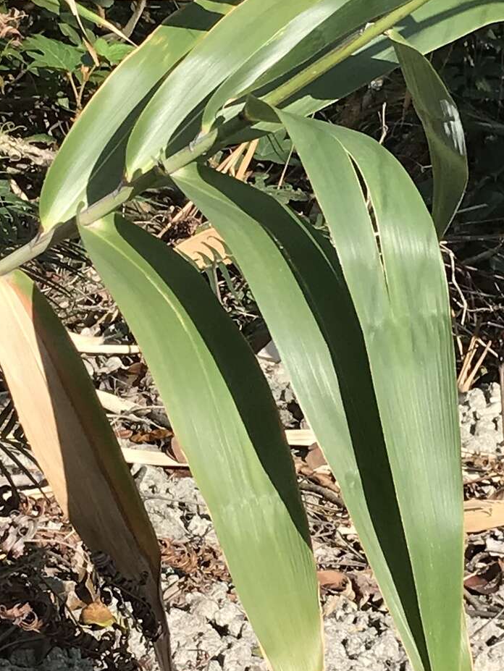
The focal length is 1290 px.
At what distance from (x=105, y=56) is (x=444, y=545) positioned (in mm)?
1381

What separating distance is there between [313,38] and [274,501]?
367 millimetres

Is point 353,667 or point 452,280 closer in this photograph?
point 353,667

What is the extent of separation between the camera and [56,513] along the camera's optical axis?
1310mm

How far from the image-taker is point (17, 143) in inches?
79.1

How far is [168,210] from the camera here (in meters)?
1.81

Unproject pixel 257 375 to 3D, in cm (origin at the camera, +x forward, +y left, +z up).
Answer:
(94, 0, -3)

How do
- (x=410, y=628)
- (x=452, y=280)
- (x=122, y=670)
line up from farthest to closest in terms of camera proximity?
(x=452, y=280), (x=122, y=670), (x=410, y=628)

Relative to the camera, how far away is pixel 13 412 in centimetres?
130

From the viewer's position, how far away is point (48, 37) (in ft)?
7.14

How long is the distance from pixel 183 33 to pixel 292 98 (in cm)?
15

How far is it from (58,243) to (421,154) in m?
1.33

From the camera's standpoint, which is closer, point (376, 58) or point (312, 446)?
point (376, 58)

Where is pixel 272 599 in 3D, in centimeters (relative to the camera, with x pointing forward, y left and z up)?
(88, -1, -18)

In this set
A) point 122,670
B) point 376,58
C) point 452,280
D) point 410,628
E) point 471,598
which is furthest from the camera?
point 452,280

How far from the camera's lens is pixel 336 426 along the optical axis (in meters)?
0.88

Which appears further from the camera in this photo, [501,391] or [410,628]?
[501,391]

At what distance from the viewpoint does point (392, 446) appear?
822 mm

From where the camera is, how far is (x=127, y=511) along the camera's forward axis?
100 cm

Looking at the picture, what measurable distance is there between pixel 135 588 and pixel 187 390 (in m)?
0.22

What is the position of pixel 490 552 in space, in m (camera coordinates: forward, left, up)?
(1.77, -0.32, -0.29)

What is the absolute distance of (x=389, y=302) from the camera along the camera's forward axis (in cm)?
85

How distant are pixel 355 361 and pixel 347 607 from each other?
2.56 feet
